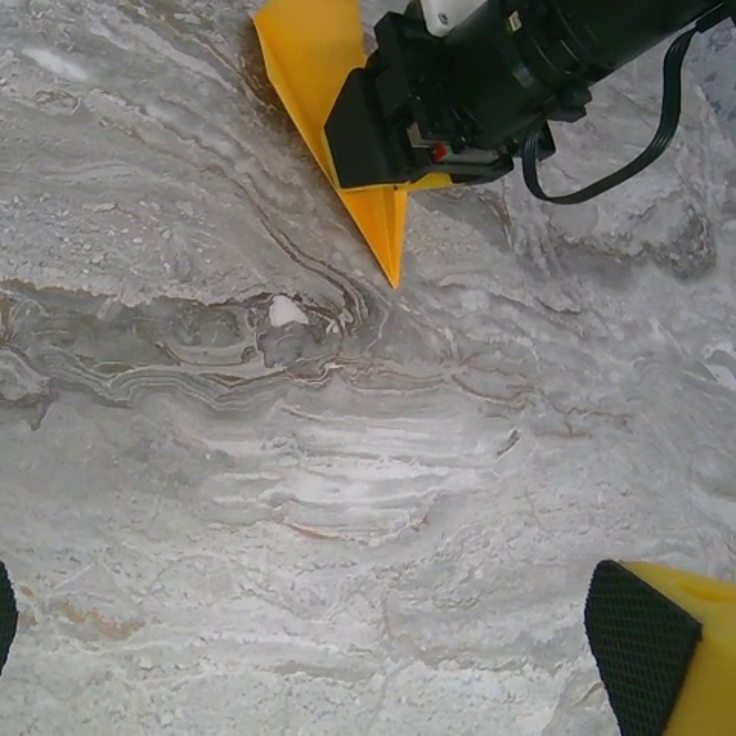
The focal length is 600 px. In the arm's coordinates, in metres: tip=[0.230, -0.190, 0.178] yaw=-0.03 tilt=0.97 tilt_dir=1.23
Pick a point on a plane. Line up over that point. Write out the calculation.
Plane: at (322, 62)
Going straight down, the gripper lands at: (124, 635)
Error right in the picture ≈ 0.069 m
Error up in the picture ≈ 0.309 m
Picture right, in the arm's axes = (cos(yaw), sin(yaw)) = (cos(-0.03), sin(-0.03)) = (1.000, -0.030)
Picture up, in the arm's axes = (-sin(yaw), cos(yaw)) = (0.030, 1.000)
Move = error right × picture right + error up × picture up = 0.069 × (1.000, -0.030) + 0.309 × (0.030, 1.000) = (0.078, 0.307) m
Target = tip + move = (0.230, -0.190) + (0.078, 0.307) = (0.308, 0.117) m
Distance to move = √(0.078² + 0.307²) = 0.317 m
Lined up before the move (within 0.02 m)? 0.317 ≥ 0.02, so no
